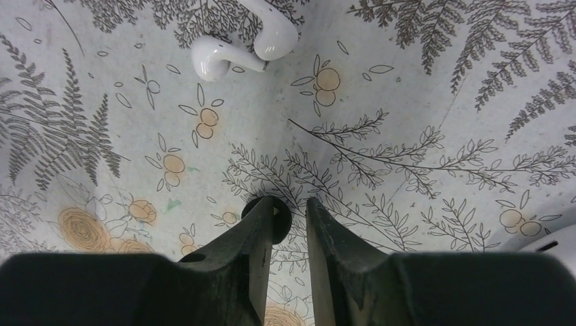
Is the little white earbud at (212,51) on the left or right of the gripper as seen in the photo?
Left.
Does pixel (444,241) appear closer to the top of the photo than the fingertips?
No.
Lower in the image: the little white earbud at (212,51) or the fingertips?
The fingertips.
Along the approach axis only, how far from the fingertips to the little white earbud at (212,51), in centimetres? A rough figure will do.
About 3cm.
